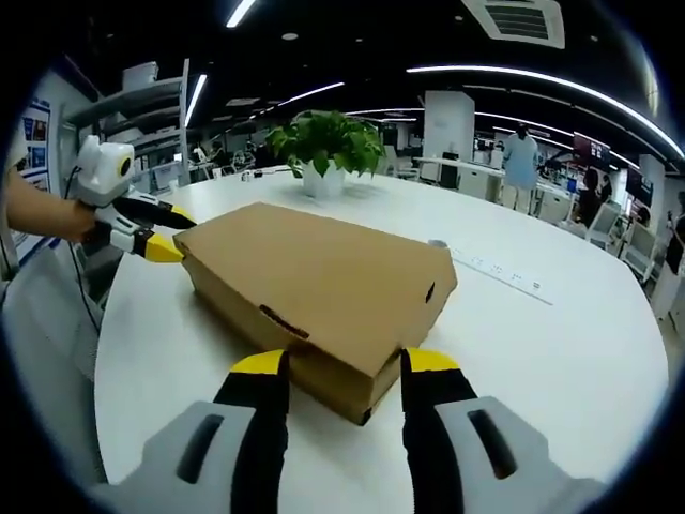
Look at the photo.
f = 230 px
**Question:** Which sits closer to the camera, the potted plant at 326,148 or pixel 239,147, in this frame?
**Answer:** In the depth comparison of the potted plant at 326,148 and pixel 239,147, the closer one is the potted plant at 326,148.

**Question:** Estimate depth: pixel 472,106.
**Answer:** Looking through the camera, pixel 472,106 is about 421.9 cm away.

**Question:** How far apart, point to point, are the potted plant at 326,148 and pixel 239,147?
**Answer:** The segment joining the potted plant at 326,148 and pixel 239,147 has a length of 629.5 cm.

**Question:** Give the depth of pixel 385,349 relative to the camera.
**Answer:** Pixel 385,349 appears at a camera distance of 10.0 cm.

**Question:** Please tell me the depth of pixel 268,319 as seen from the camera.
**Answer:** Judging by eye, pixel 268,319 is 12.5 cm from the camera.

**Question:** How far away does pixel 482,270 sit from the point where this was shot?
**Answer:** Seen from the camera, pixel 482,270 lies at a depth of 33.1 cm.

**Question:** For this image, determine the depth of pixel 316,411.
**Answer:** The depth at pixel 316,411 is 14.9 cm.

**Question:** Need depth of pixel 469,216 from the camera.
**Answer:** The estimated depth of pixel 469,216 from the camera is 57.6 cm.

